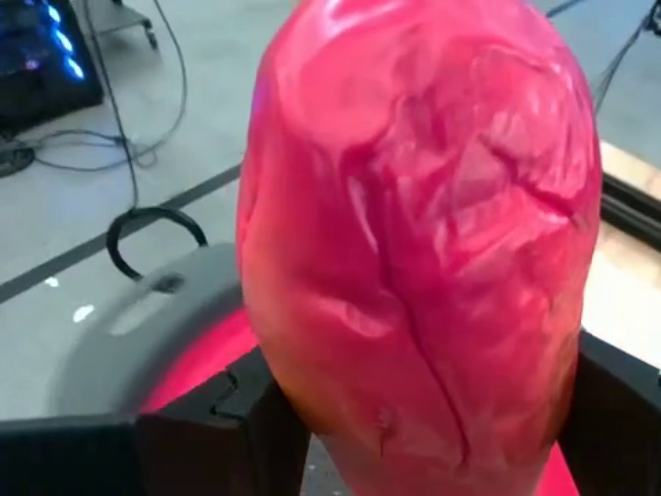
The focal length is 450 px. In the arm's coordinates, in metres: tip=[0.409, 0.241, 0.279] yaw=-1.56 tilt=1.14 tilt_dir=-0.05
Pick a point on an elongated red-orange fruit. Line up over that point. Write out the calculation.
Elongated red-orange fruit: pixel (423, 236)
Where the gripper would land: (427, 330)
Gap right in the picture ≈ -0.011 m
Gap up in the picture ≈ -0.019 m (measured in the arm's xy plane; from this camera angle, the point appears above the landing spot)
Picture right, in the arm's axes = (cos(yaw), sin(yaw)) = (cos(-1.56), sin(-1.56)) = (0.011, -1.000)
Picture up, in the arm's axes = (-sin(yaw), cos(yaw)) = (1.000, 0.011)
Move = gap right × picture right + gap up × picture up = -0.011 × (0.011, -1.000) + (-0.019) × (1.000, 0.011) = (-0.019, 0.011) m
Target = tip + move = (0.409, 0.241) + (-0.019, 0.011) = (0.390, 0.252) m
Length of the move = √((-0.019)² + 0.011²) = 0.022 m
Lined up before moving (within 0.02 m)? 0.022 ≥ 0.02, so no
